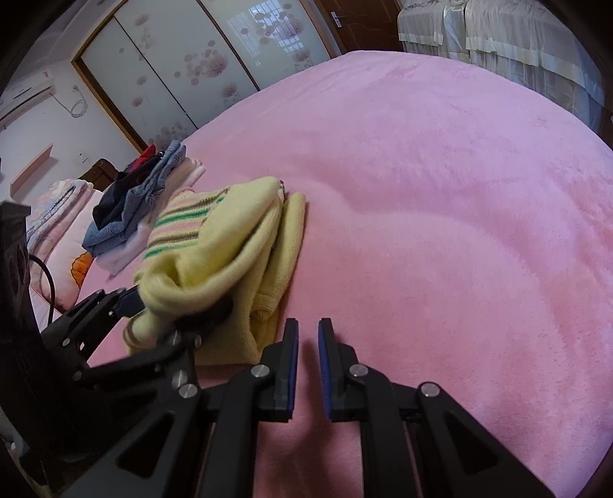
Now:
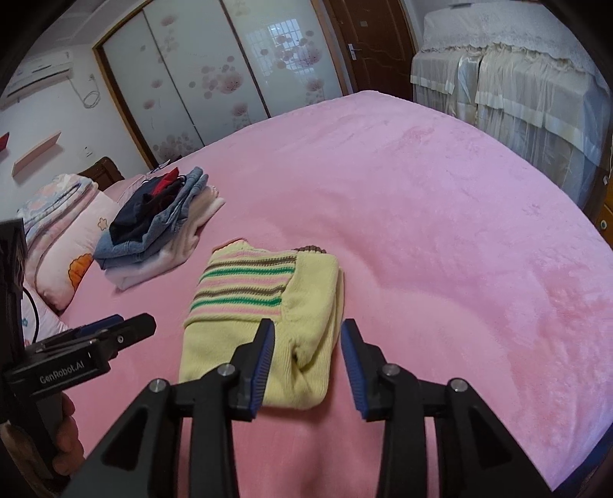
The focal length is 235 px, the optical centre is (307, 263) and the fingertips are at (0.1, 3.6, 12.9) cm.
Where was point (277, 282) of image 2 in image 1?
[206, 218]
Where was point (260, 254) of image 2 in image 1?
[199, 197]
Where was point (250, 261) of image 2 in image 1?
[188, 206]
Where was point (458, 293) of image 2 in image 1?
[455, 206]
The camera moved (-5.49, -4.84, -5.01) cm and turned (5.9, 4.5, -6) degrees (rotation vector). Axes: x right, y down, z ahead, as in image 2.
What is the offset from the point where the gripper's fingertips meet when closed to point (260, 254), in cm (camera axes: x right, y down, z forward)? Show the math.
Match in image 1: (199, 197)
Lens distortion: too large to triangulate
Depth ≈ 27.5 cm
Right of the camera = (x - centre x) * depth / focal length = (260 - 307) * 27.5 / 235 = -5.5 cm
Down from the camera = (y - centre y) * depth / focal length = (254 - 263) * 27.5 / 235 = -1.1 cm
Offset = (right, down, depth) - fingertips = (-5.5, -1.1, 27.5) - (0.1, 3.6, 12.9) = (-5.6, -4.7, 14.6) cm
If I closed now, would that point be between the fingertips? no
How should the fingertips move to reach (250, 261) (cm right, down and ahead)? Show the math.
Match in image 1: (188, 206)
Lens distortion: too large to triangulate
Depth ≈ 27.0 cm
Right of the camera ≈ -6.7 cm
Down from the camera ≈ -0.2 cm
Offset = (right, down, depth) - fingertips = (-6.7, -0.2, 27.0) - (0.1, 3.6, 12.9) = (-6.8, -3.8, 14.1) cm
If I closed now, would that point be between the fingertips? no
